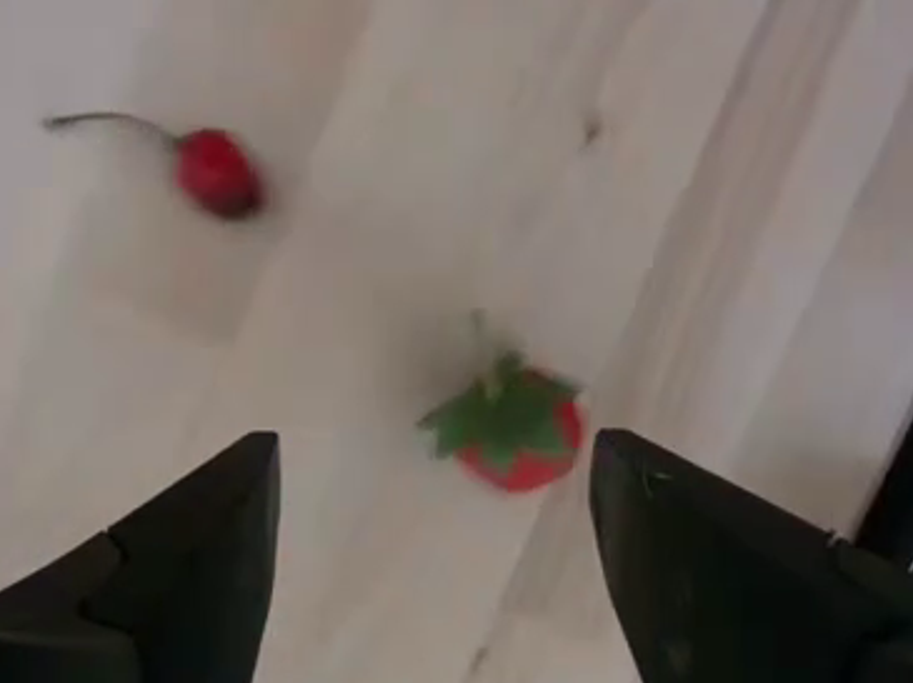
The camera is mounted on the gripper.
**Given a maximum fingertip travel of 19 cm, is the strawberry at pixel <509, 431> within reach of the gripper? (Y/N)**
Y

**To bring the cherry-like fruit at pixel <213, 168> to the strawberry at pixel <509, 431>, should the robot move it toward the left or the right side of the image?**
right

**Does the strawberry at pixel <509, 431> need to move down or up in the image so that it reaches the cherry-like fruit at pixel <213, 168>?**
up

